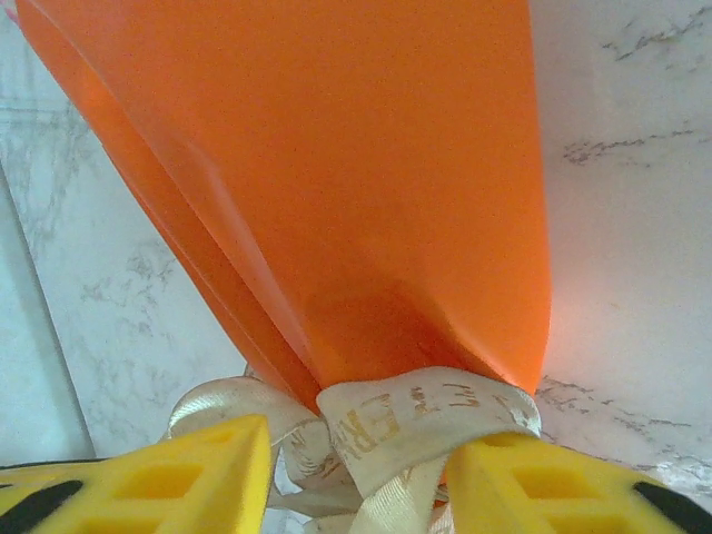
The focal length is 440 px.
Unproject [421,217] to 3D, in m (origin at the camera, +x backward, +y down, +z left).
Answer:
(-0.100, -0.012, -0.015)

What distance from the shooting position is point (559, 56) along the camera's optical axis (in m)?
0.126

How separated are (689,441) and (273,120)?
0.144 m

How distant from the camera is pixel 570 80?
0.125 meters

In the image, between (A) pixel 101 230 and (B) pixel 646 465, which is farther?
(A) pixel 101 230

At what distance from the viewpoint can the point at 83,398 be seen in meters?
0.531

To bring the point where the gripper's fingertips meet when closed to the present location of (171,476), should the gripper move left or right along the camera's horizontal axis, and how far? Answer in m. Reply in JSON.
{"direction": "left", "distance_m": 0.031}

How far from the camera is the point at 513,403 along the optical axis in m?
0.089

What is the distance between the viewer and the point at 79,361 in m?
0.512

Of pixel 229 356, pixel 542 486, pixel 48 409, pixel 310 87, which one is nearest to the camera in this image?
pixel 542 486

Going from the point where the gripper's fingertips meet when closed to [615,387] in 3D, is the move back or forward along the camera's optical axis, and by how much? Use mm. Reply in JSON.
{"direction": "forward", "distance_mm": 41}

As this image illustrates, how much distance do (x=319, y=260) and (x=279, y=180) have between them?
0.066ft

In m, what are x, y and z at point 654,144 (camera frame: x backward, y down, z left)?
(-0.115, -0.034, -0.080)

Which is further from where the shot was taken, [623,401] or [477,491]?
[623,401]

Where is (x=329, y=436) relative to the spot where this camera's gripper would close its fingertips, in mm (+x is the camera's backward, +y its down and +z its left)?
(-7, 2, 7)

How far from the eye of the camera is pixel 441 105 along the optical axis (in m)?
0.101

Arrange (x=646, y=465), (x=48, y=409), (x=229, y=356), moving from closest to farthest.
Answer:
(x=646, y=465) → (x=229, y=356) → (x=48, y=409)

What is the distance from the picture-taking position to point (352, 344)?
10.2 cm

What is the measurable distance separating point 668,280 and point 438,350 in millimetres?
72

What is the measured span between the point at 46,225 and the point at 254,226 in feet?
1.657

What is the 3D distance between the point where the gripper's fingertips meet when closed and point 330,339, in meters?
0.023

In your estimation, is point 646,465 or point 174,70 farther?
point 646,465

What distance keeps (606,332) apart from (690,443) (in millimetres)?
37

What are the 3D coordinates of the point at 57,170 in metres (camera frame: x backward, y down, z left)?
(-0.423, -0.097, 0.291)

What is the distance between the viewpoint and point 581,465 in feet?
0.229

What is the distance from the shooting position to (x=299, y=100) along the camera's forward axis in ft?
0.321

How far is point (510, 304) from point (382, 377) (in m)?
0.035
